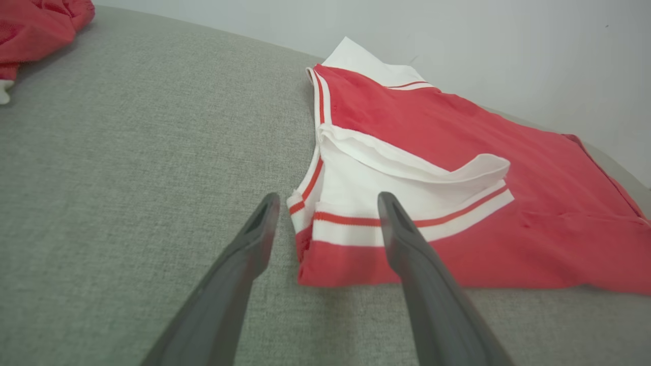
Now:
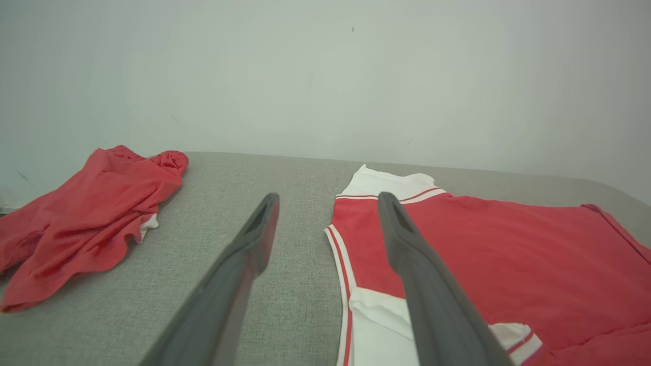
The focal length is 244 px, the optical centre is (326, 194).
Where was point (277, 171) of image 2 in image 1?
[238, 51]
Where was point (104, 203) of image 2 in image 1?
out of view
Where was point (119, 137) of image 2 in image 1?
out of view
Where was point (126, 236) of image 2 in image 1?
out of view
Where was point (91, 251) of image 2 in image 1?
out of view
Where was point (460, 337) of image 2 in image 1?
on the gripper
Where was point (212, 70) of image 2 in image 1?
out of view
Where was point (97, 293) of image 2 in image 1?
out of view
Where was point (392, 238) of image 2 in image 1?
on the gripper
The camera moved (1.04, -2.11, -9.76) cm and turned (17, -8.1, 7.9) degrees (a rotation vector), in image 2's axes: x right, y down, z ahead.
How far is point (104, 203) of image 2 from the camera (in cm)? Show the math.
Same point in image 1: out of view, so can't triangulate
Estimated depth ~ 26.0 cm
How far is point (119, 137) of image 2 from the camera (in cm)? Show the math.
Same point in image 1: out of view, so can't triangulate
Estimated depth ~ 58.8 cm
